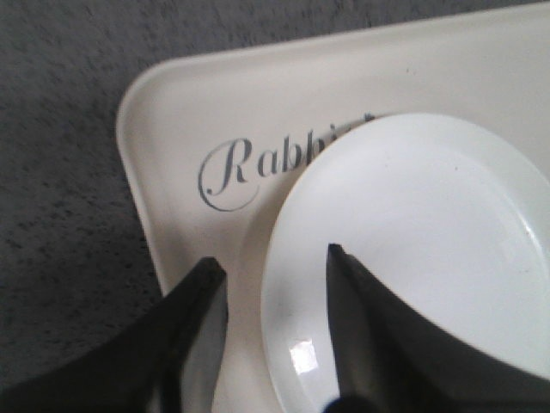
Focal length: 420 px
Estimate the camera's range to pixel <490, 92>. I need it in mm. 258 mm
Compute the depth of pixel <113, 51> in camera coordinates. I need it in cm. 19.6 cm
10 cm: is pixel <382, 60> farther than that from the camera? Yes
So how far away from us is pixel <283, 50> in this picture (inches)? 8.3 in
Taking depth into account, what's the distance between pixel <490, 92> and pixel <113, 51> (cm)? 21.4 cm
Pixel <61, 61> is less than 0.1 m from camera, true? No
